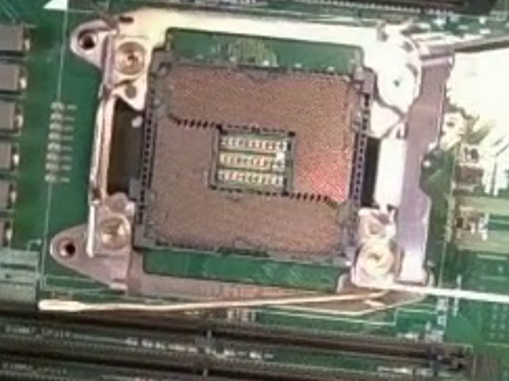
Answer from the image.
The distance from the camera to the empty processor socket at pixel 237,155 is 22.0 cm.
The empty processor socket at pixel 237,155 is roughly 6.1 cm across.
